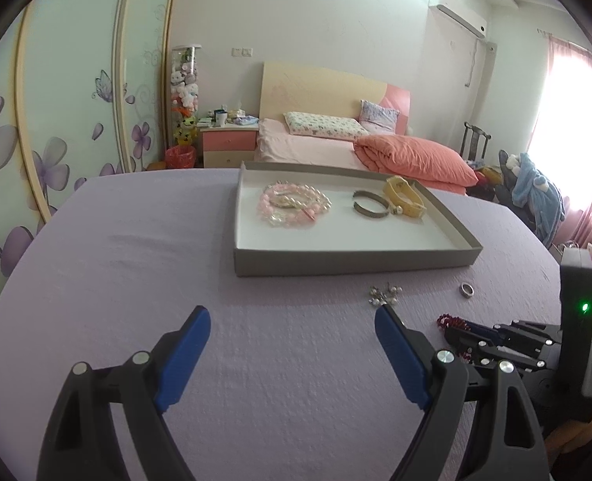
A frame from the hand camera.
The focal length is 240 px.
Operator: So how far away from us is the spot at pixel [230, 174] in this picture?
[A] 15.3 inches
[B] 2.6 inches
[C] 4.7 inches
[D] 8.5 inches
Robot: [A] 15.3 inches
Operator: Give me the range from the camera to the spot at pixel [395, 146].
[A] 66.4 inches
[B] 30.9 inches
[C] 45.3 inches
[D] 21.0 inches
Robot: [C] 45.3 inches
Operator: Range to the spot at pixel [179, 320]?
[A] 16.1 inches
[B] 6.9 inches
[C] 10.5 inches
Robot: [B] 6.9 inches
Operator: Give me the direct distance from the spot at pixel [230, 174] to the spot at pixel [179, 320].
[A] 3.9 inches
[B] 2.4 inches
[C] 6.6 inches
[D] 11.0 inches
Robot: [D] 11.0 inches
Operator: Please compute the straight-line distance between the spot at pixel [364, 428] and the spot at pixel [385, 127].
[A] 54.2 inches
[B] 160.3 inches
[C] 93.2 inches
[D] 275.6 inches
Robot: [C] 93.2 inches
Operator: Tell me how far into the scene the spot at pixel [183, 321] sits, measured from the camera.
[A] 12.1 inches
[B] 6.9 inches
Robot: [B] 6.9 inches
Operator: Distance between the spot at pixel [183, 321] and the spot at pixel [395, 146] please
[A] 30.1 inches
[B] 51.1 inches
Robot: [B] 51.1 inches
